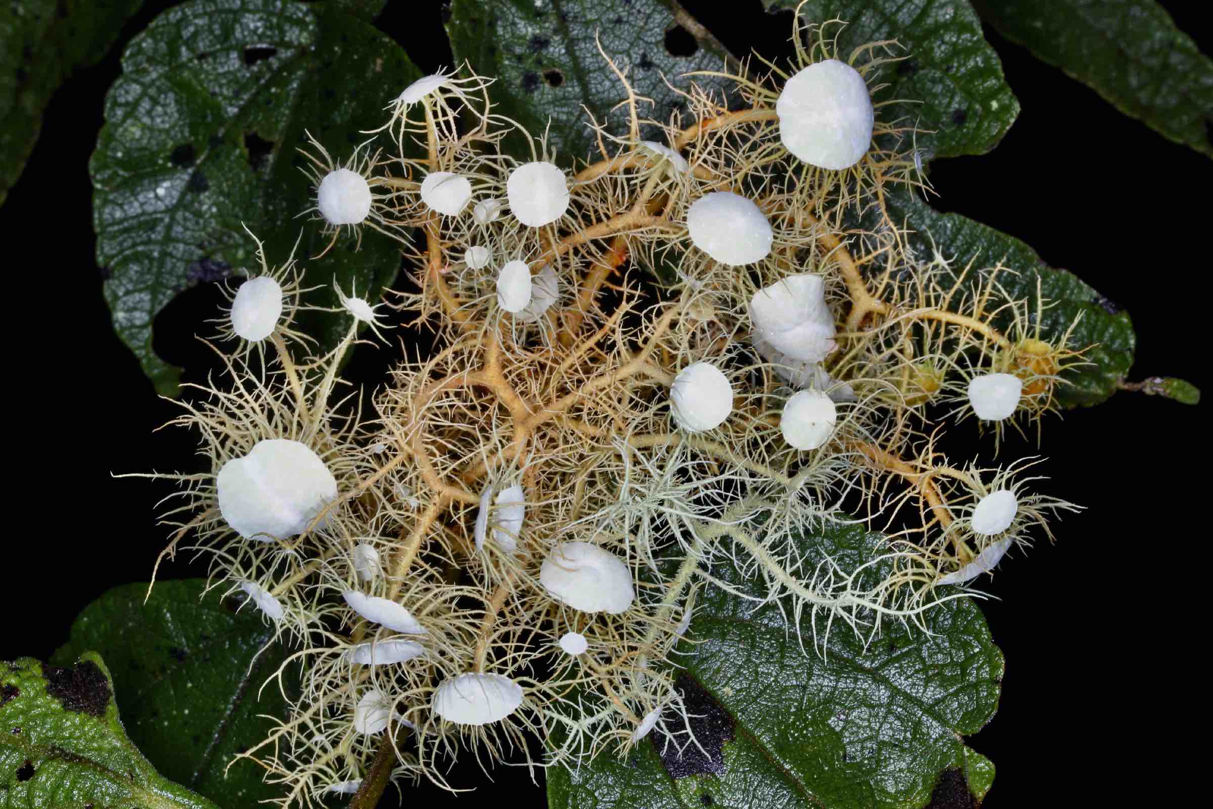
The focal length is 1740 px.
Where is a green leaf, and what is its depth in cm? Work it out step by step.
Pixel: (1024, 286)
Opposite edges: (895, 192), (1128, 369)
Span in the image = sqrt((1128 - 895)^2 + (369 - 192)^2) = 293 px
True span: about 2.1 cm
Depth = focal length * true span / span in the image = 1740 * 2.1 / 293 = 12.5 cm
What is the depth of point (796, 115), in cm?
11.4
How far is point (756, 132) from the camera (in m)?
0.12
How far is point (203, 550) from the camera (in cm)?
11.8
